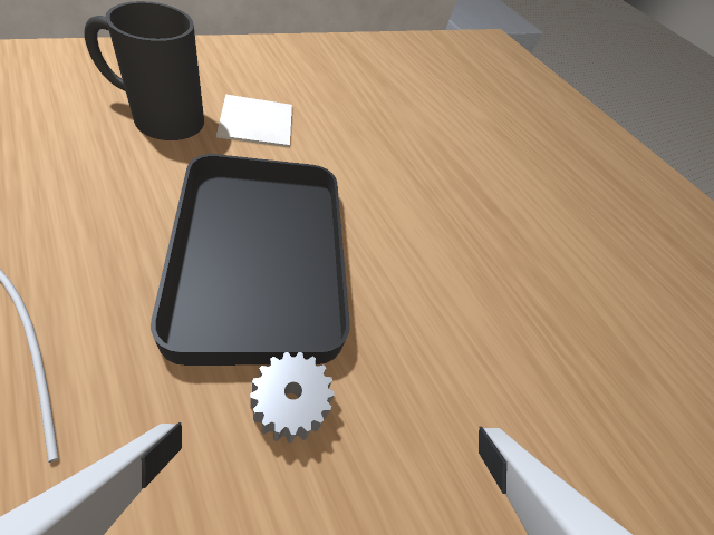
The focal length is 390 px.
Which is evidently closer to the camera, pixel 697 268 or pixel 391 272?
pixel 391 272

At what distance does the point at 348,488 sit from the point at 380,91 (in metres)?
0.47

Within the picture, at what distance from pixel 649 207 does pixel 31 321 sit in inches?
25.41

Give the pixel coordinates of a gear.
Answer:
(295,383)

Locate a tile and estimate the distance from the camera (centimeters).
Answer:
(256, 120), 42.5 centimeters

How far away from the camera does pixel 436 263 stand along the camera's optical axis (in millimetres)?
366

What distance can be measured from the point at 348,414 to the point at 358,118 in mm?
349

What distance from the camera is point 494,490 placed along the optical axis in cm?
26.0

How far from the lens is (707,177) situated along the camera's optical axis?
206.4cm

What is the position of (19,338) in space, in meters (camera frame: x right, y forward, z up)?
(-0.217, 0.252, -0.046)

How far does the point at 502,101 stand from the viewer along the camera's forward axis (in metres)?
0.58

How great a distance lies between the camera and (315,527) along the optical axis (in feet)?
0.75

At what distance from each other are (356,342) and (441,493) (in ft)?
0.38

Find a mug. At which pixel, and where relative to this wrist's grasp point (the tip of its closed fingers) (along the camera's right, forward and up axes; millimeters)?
(153,66), offset (-160, 194, 224)

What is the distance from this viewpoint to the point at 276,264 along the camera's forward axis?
0.32 metres

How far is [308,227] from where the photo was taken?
13.93 inches

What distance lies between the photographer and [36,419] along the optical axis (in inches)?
9.00

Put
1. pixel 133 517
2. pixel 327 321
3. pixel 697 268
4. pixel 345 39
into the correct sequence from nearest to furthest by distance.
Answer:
pixel 133 517 → pixel 327 321 → pixel 697 268 → pixel 345 39

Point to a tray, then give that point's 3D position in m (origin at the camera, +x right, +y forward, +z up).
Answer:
(253, 265), at (-0.084, 0.318, 0.001)

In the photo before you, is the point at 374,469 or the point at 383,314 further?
the point at 383,314

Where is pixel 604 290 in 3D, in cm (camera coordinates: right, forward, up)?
(24.8, 39.3, -2.3)
